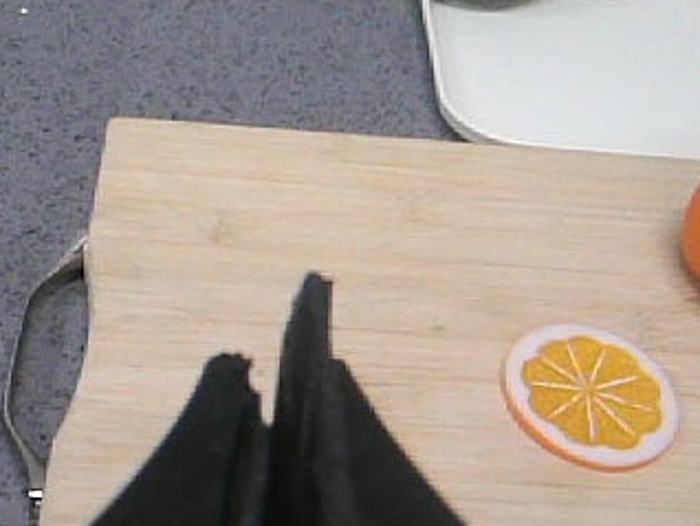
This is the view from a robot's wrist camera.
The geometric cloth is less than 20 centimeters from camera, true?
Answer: No geometric cloth in view, so I can't say.
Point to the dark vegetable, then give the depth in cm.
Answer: I can't see the dark vegetable here.
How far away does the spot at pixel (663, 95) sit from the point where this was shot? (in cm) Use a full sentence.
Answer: The range from the camera to the spot at pixel (663, 95) is 53.2 centimeters.
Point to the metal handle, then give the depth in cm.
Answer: (31, 370), 35.7 centimeters
